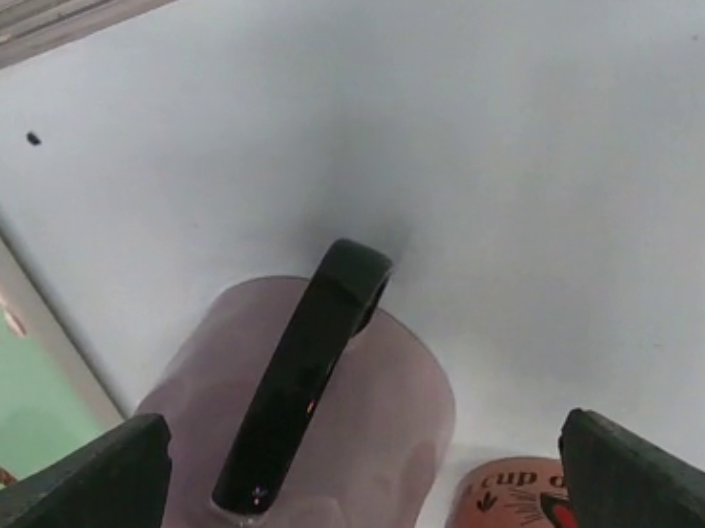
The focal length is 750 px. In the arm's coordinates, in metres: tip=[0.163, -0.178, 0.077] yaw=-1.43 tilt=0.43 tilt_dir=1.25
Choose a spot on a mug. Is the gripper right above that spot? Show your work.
Mug: at (310, 410)
Going straight down, the gripper lands at: (458, 266)
Offset right in the picture ≈ -0.016 m
Offset up in the picture ≈ -0.007 m
Picture right, in the arm's axes = (cos(yaw), sin(yaw)) = (cos(-1.43), sin(-1.43)) = (0.140, -0.990)
Picture up, in the arm's axes = (-sin(yaw), cos(yaw)) = (0.990, 0.140)
Move = offset right * picture right + offset up * picture up = -0.016 * (0.140, -0.990) + (-0.007) * (0.990, 0.140) = (-0.009, 0.015) m
Goal = tip + move = (0.163, -0.178) + (-0.009, 0.015) = (0.154, -0.163) m
Distance to move = sqrt((-0.009)^2 + 0.015^2) = 0.017 m
Lined up (within 0.02 m)? 0.017 < 0.02, so yes
